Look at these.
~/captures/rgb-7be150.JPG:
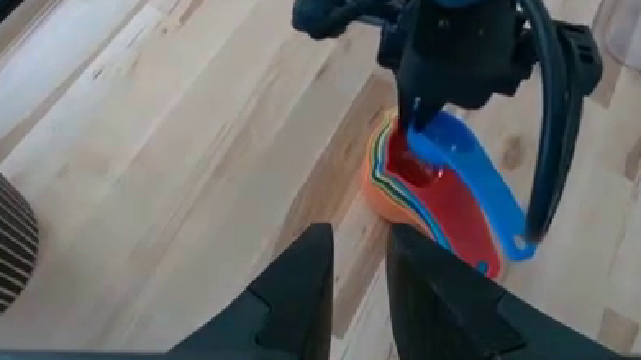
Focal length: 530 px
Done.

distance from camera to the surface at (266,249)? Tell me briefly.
43.4 centimetres.

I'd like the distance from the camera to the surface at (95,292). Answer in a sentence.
It's 40.6 centimetres away.

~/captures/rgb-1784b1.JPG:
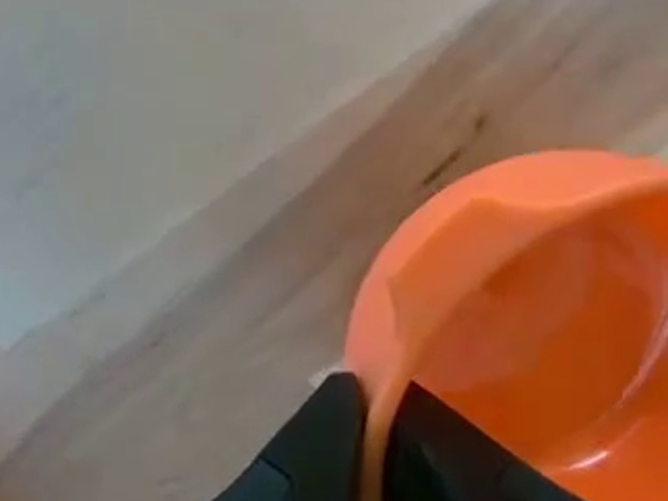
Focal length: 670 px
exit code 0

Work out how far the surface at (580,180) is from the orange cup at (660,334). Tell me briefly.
Approximately 5.5 centimetres.

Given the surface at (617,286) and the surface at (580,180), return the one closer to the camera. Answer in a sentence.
It's the surface at (580,180).

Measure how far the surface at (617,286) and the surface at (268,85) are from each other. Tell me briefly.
Approximately 8.1 centimetres.

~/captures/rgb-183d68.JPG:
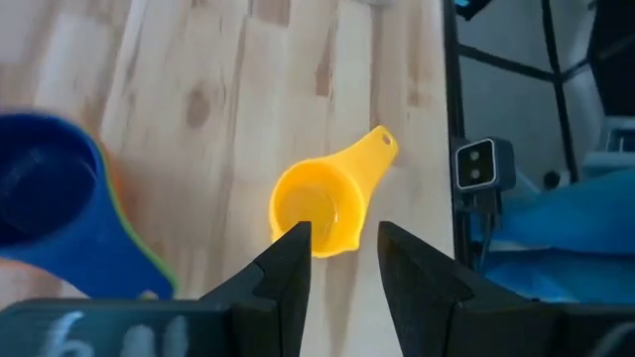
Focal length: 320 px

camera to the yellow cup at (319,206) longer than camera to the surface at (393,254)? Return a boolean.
True

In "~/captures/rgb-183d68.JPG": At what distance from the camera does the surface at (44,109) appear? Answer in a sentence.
The camera is 22.7 centimetres from the surface at (44,109).

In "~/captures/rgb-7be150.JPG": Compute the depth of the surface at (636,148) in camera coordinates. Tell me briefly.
Around 51.4 centimetres.

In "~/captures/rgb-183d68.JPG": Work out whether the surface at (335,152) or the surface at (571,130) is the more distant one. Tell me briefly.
the surface at (571,130)

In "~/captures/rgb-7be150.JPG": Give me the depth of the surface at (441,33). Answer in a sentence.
It's 25.8 centimetres away.

